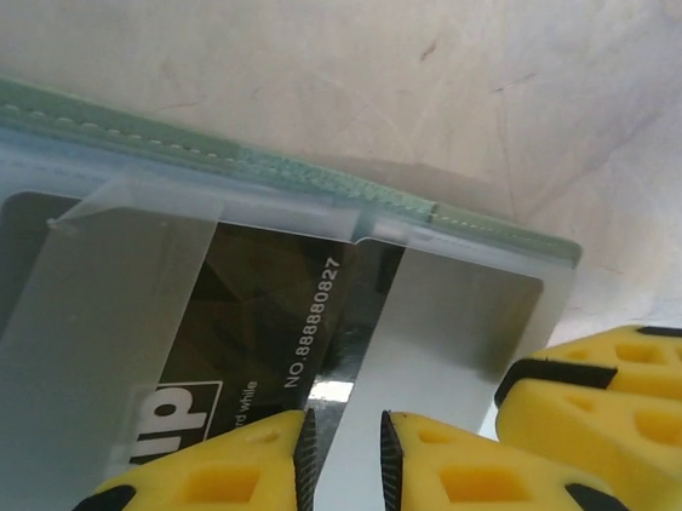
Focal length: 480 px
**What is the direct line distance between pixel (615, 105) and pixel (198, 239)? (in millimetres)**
123 mm

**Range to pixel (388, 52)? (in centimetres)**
8.9 cm

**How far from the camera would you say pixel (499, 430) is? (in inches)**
4.2 in

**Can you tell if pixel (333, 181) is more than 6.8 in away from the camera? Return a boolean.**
false

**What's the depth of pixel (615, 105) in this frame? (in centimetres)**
13.4 cm

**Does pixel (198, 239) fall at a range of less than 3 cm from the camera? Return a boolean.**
false

